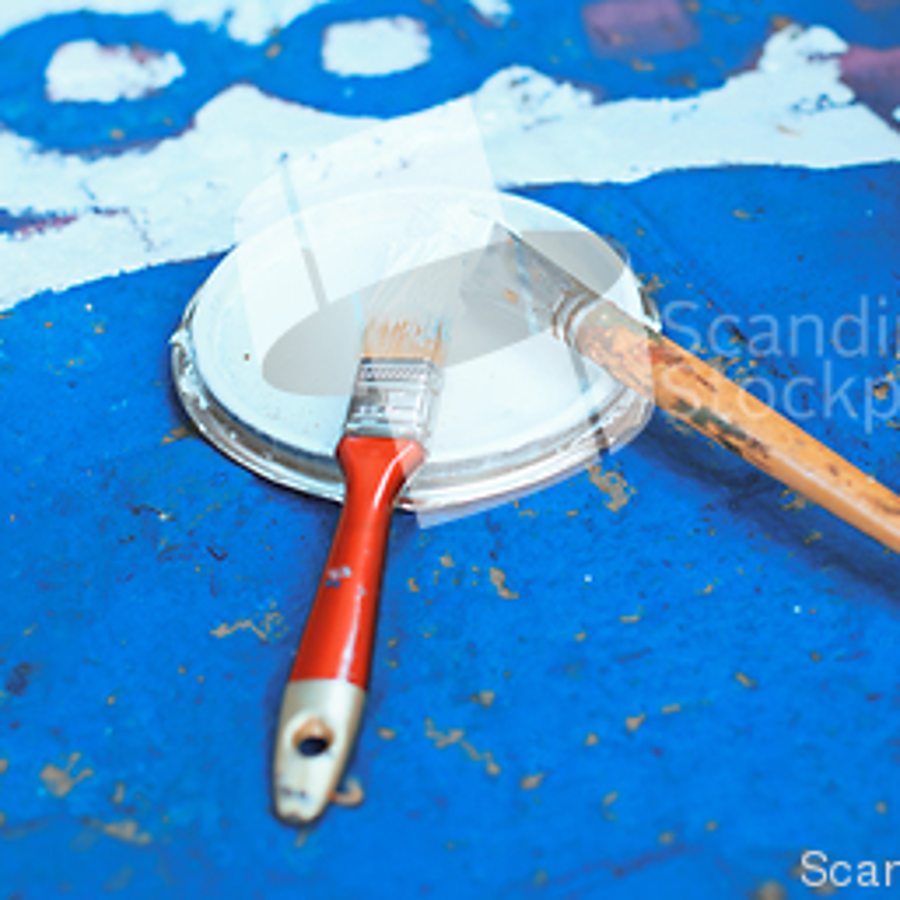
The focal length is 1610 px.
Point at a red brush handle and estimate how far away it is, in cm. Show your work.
Location: (355, 562)
Edge pixels: (327, 677), (386, 439)
Apparent size = sqrt((386 - 327)^2 + (677 - 439)^2) = 245 px
True size ≈ 7.8 cm
Distance = focal length * true size / apparent size = 1610 * 7.8 / 245 = 51.3 cm
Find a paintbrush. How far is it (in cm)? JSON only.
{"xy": [856, 502], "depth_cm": 52.4}
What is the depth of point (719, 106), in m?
0.771
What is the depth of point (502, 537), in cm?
55.6
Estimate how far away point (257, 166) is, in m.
0.731
